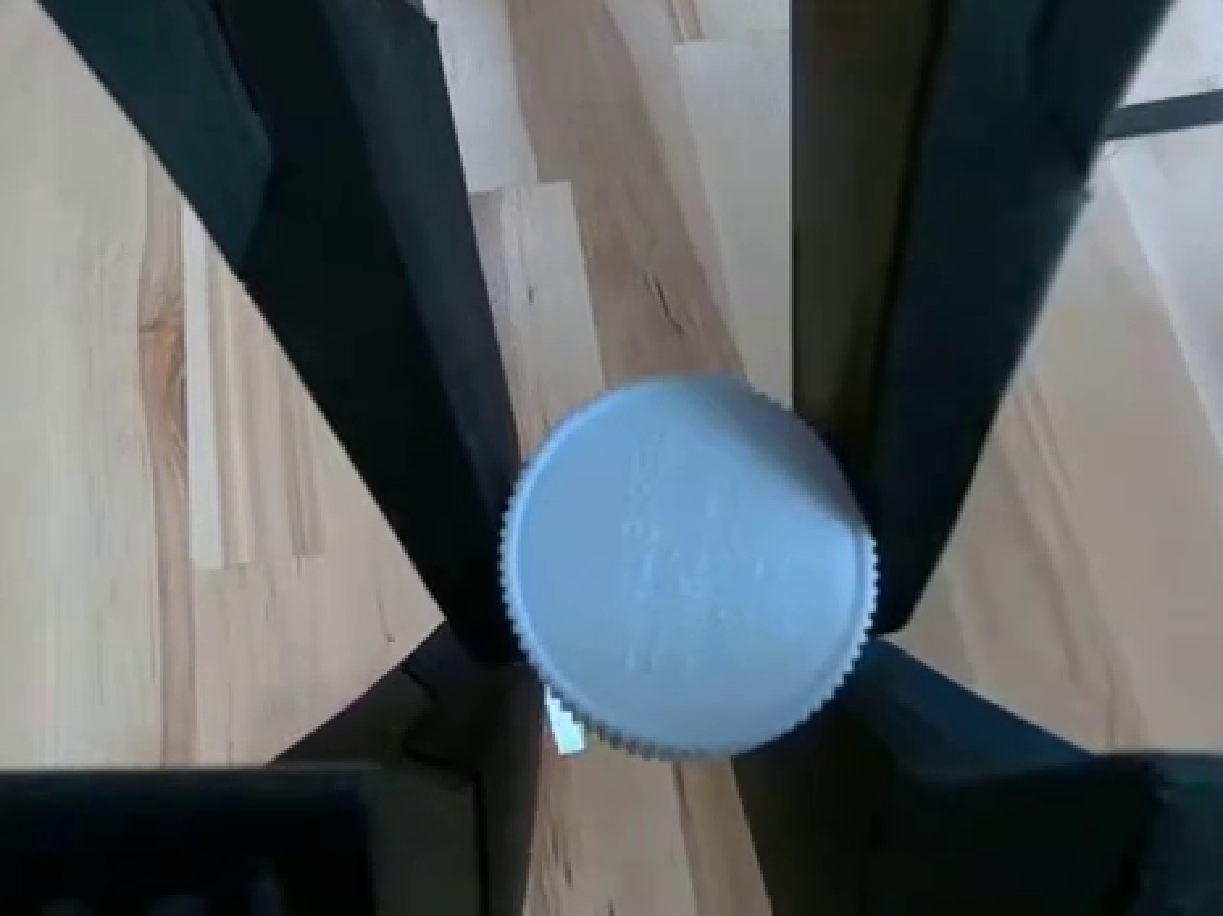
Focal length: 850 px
| gripper opening for the white cap at x=685, y=535 | 2.6cm |
| the white cap at x=685, y=535 distance from viewpoint | 6.0cm |
